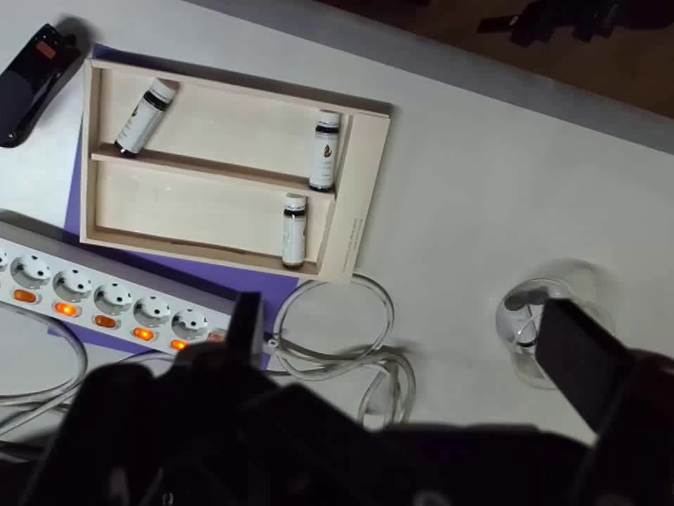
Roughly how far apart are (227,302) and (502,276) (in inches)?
12.85

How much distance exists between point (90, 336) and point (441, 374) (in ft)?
1.43

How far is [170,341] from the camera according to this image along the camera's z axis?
560 millimetres

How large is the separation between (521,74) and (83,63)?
17.46 inches

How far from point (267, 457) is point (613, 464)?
0.186ft

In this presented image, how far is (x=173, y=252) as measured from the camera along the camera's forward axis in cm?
54.0

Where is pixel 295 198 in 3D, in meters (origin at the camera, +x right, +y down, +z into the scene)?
(-0.043, -0.056, 0.532)

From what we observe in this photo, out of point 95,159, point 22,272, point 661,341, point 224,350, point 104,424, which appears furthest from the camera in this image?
point 661,341

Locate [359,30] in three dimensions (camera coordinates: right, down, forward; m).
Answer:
(0.022, -0.216, 0.504)

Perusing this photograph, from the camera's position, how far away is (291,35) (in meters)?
0.49

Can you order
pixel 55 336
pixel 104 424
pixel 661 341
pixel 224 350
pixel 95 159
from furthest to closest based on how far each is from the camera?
pixel 661 341
pixel 55 336
pixel 95 159
pixel 224 350
pixel 104 424

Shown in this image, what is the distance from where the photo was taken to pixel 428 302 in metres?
0.63

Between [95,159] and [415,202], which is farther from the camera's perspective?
[415,202]

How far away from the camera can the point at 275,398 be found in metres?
0.09

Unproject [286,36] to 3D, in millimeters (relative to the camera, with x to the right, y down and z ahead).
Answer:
(-49, -206, 490)

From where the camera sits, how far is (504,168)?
1.879 feet

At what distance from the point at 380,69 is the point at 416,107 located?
0.06 metres

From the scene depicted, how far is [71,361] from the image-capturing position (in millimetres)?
595

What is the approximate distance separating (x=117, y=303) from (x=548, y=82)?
52.4cm

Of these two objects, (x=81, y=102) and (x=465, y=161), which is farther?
(x=465, y=161)

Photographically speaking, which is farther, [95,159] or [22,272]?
[22,272]

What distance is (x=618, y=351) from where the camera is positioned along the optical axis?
13.2cm

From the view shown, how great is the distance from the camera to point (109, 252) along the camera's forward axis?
1.802 ft
